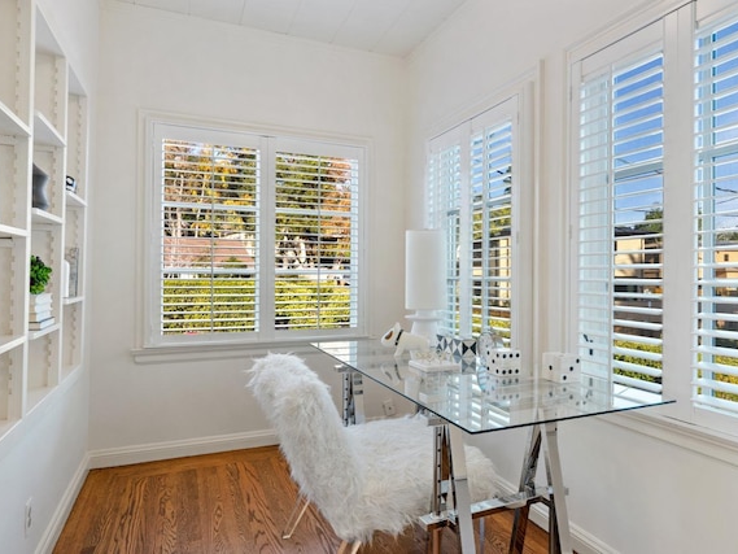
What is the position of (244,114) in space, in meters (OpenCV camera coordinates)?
(-0.86, -1.12, 3.24)

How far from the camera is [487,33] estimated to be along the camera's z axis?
2619 millimetres

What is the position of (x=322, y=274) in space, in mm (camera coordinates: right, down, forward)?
(-344, -19, 3457)

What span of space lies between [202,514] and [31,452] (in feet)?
2.94

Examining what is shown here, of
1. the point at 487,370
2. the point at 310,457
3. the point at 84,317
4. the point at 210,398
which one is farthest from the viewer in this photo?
the point at 210,398

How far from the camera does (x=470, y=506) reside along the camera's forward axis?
4.67 ft

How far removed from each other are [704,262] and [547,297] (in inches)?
29.5

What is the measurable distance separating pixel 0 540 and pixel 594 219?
2.44 m

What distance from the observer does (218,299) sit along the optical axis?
318cm

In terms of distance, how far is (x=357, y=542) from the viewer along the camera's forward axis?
1528 millimetres

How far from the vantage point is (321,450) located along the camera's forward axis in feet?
4.94

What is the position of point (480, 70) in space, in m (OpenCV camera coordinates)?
(0.65, -1.19, 2.69)

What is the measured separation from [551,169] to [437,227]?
107 cm

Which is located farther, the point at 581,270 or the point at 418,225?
the point at 418,225

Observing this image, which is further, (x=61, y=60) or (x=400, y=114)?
(x=400, y=114)

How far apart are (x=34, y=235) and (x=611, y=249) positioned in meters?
2.49

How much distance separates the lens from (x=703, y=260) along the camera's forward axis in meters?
1.53

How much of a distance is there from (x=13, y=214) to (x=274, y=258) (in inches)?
70.6

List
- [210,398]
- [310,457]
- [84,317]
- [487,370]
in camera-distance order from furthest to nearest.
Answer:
1. [210,398]
2. [84,317]
3. [487,370]
4. [310,457]

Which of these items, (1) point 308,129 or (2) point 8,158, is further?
(1) point 308,129

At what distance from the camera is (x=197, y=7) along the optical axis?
299 centimetres

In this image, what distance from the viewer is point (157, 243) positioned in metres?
3.06

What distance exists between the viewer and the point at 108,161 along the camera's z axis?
295cm
